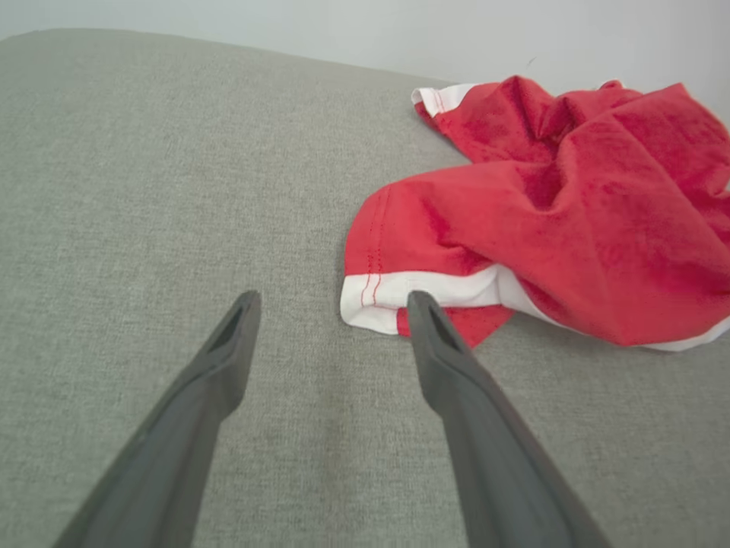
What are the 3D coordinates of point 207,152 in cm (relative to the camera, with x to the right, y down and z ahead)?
(-9.1, -7.1, 20.6)

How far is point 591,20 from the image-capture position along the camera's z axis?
51.2cm

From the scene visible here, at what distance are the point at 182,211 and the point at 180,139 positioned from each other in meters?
0.062

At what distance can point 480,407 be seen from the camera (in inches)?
2.88

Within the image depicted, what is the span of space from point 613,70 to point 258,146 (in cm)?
60.7

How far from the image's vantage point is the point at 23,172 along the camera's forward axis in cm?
17.0

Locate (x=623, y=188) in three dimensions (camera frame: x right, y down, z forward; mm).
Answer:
(130, -43, 195)

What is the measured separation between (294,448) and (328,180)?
14.3 cm

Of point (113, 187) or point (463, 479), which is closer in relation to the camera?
point (463, 479)

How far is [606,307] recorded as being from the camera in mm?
168

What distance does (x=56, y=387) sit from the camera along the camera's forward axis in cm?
12.0

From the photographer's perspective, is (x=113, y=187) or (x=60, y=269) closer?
(x=60, y=269)

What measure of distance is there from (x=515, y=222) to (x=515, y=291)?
2.9 cm

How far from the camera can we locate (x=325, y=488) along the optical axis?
4.94 inches

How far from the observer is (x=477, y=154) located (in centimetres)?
26.2

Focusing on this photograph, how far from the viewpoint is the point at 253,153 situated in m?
0.214

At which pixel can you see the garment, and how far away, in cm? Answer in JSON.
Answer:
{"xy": [566, 205], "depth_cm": 16.0}
